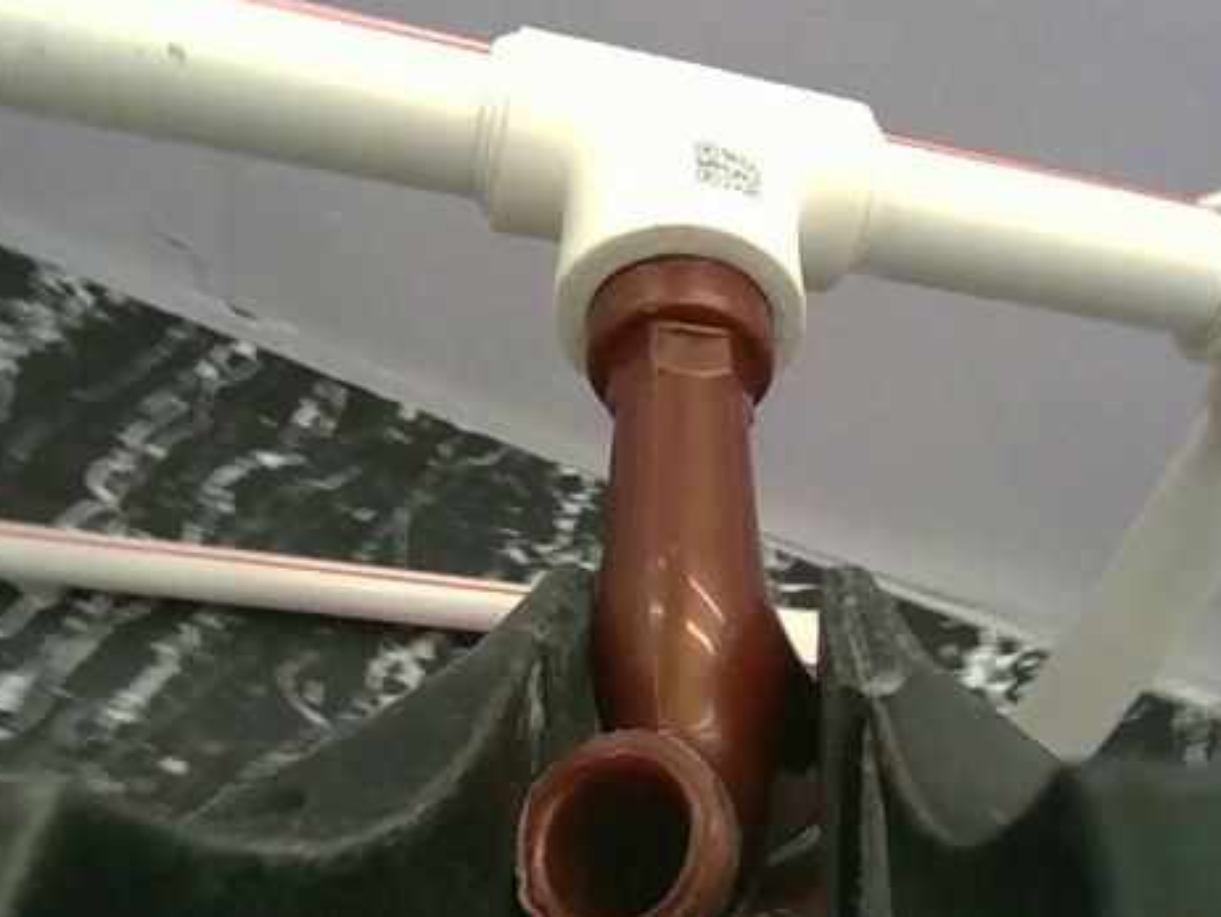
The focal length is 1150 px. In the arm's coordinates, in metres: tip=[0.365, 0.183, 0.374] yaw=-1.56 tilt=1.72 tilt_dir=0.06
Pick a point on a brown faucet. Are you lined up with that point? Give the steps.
Brown faucet: at (667, 807)
Spot straight below the gripper: (705, 591)
Error right in the image ≈ -0.005 m
Error up in the image ≈ -0.042 m
Image right, in the arm's axes = (cos(yaw), sin(yaw)) = (cos(-1.56), sin(-1.56)) = (0.011, -1.000)
Image up, in the arm's axes = (-sin(yaw), cos(yaw)) = (1.000, 0.011)
Move = error right × image right + error up × image up = -0.005 × (0.011, -1.000) + (-0.042) × (1.000, 0.011) = (-0.042, 0.005) m
Goal = tip + move = (0.365, 0.183) + (-0.042, 0.005) = (0.323, 0.188) m
Length of the move = √((-0.042)² + 0.005²) = 0.042 m
Lined up (within 0.02 m)? 0.042 ≥ 0.02, so no
